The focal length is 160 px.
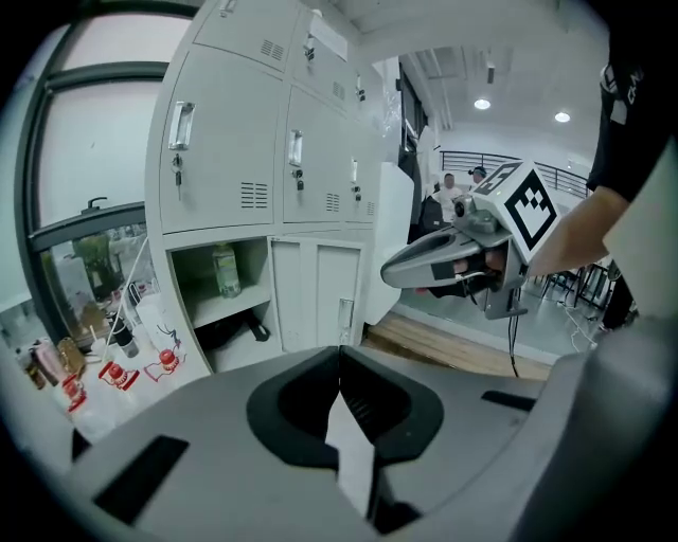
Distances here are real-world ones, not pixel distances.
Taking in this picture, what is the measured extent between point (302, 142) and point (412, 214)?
1.272m

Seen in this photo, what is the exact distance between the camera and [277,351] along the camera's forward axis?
0.569 meters

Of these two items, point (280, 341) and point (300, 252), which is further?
point (280, 341)

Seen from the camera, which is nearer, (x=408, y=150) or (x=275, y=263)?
(x=275, y=263)

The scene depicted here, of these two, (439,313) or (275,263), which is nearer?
(275,263)

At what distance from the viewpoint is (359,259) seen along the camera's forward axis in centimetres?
37.3

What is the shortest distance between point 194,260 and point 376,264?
37.04 inches

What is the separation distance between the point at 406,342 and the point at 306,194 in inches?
44.62

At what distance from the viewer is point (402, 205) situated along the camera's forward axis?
3.290 feet

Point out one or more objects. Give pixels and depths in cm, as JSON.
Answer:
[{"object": "bottle", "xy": [222, 269], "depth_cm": 44.7}]

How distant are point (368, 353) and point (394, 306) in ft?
4.684

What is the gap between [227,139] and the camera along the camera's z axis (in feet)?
0.851

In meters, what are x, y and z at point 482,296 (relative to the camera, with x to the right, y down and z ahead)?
(0.154, 0.029, 0.137)

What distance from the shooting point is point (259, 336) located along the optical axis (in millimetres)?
616

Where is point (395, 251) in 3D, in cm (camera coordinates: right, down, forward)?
(40.0, -13.0, 109.0)

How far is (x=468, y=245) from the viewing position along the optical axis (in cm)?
12.6

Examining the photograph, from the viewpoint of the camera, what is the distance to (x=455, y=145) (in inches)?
163.83

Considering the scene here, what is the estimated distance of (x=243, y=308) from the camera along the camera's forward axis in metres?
0.464
